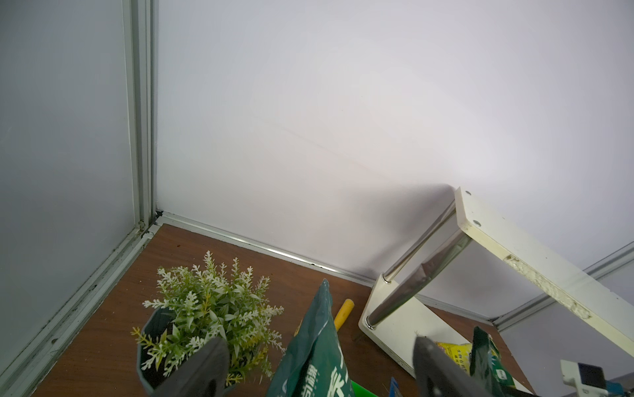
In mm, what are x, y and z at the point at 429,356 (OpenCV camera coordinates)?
(40, 48, 78)

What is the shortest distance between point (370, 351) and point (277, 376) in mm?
371

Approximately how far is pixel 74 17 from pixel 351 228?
1.717 feet

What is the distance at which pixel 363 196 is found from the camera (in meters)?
0.494

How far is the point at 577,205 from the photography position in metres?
0.500

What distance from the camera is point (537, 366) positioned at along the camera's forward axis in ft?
2.152

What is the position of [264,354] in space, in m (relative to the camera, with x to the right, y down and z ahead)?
(-0.063, 0.165, 0.273)

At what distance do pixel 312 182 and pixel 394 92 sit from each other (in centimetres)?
21.7

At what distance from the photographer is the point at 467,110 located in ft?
1.272

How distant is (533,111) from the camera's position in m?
0.388

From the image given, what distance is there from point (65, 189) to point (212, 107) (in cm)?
23.2

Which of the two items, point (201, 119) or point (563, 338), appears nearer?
point (201, 119)

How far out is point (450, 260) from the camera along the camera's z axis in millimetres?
334

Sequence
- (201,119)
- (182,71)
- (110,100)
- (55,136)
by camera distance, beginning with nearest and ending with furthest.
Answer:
(55,136), (110,100), (182,71), (201,119)

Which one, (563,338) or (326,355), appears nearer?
(326,355)

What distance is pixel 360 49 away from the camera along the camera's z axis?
342 mm

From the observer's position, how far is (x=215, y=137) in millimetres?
426
